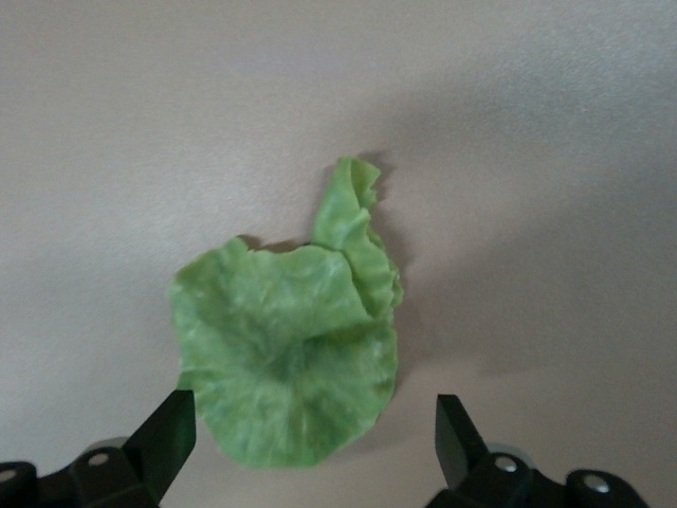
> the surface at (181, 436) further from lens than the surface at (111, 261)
no
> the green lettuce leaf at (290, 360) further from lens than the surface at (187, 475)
no
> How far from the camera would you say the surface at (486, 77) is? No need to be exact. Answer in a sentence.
It's roughly 16 cm from the lens.
